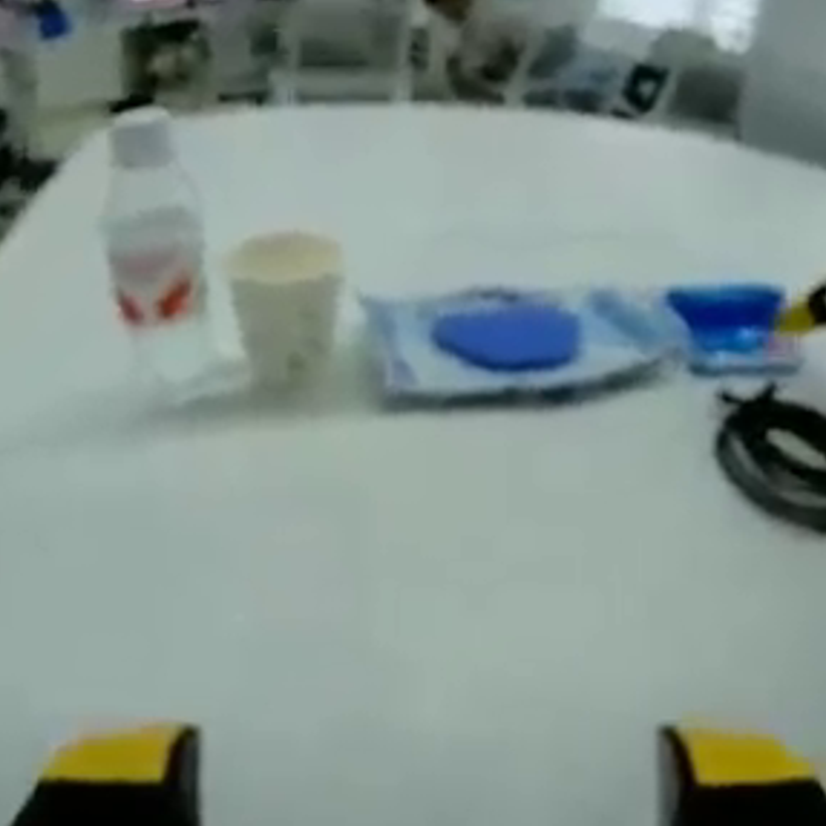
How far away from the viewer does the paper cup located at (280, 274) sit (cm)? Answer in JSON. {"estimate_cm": 32.0}
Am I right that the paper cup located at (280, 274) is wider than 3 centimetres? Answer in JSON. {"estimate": true}
